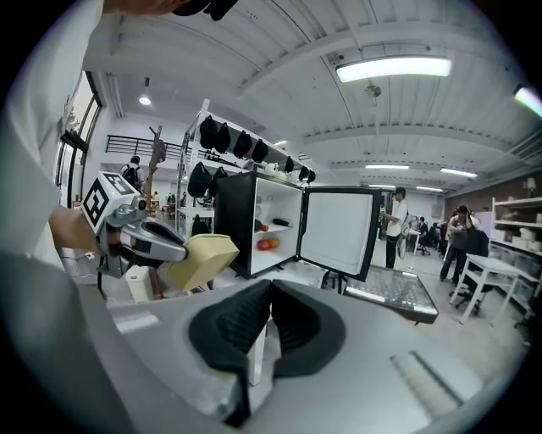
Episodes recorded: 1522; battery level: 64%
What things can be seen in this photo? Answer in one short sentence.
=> There is a gripper, an open black and white cabinet, shelves with black caps, white tables, ceiling lights and a few people.
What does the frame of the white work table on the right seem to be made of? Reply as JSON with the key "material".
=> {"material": "metal"}
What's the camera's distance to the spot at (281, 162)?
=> ~189.5 cm
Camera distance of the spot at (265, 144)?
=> ~128.0 cm
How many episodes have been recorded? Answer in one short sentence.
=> 1522 episodes have been recorded.
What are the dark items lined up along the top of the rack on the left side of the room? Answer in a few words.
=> Black caps or hats
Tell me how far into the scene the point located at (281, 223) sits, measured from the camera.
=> ~83.3 cm
